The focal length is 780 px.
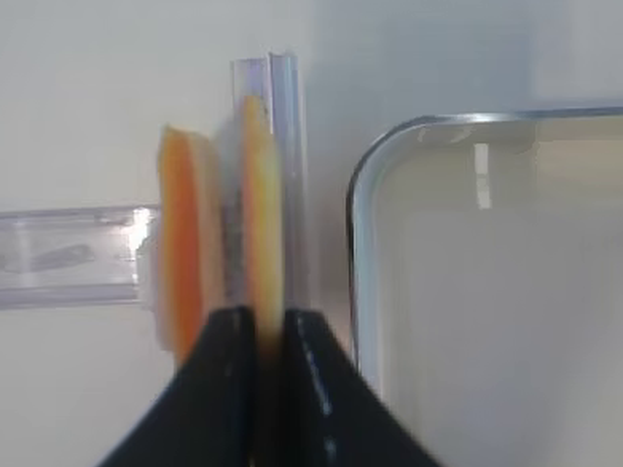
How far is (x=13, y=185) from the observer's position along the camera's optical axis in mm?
276

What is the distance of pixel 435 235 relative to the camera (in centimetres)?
28.4

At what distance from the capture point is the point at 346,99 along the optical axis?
0.274 meters

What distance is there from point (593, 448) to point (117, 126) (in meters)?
0.207

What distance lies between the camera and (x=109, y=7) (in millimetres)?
266

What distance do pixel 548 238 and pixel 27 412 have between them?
19.9 centimetres

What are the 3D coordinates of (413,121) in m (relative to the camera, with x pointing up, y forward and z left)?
(0.039, 0.272, -0.035)

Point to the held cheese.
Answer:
(260, 190)

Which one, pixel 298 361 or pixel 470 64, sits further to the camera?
pixel 470 64

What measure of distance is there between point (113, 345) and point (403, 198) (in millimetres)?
118

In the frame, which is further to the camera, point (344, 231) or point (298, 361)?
point (344, 231)

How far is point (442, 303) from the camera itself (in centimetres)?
28.9

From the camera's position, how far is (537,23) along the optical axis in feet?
0.889

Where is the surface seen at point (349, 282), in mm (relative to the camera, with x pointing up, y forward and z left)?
(-18, 285, -14)

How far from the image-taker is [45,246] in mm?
280

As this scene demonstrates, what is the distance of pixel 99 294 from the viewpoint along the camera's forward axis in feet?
0.932

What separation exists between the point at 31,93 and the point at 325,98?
0.346 feet

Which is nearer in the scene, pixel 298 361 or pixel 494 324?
pixel 298 361
